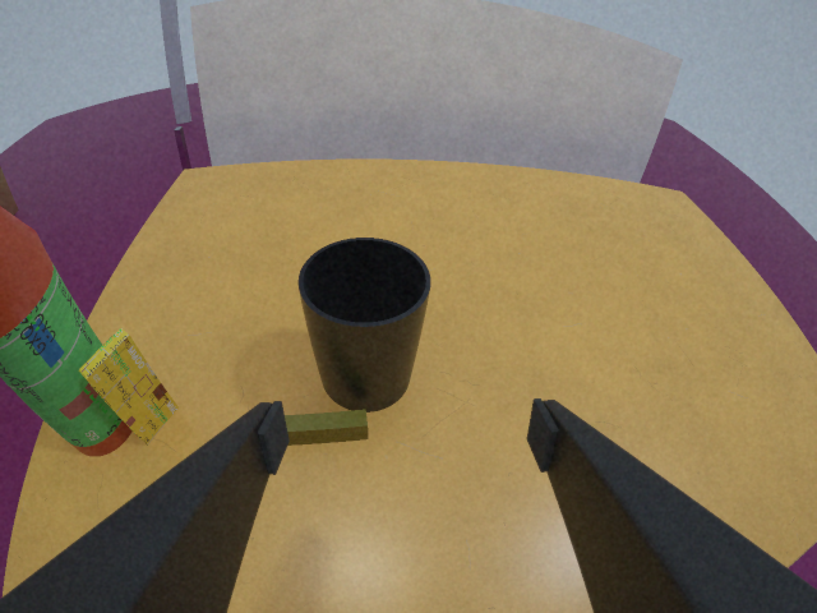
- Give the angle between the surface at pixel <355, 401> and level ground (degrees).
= 87
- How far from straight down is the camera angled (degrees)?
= 44
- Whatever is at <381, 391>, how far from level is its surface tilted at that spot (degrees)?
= 87
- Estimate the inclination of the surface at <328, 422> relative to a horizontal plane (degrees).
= 2
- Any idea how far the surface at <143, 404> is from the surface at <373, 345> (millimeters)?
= 147
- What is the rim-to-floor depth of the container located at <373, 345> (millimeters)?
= 80
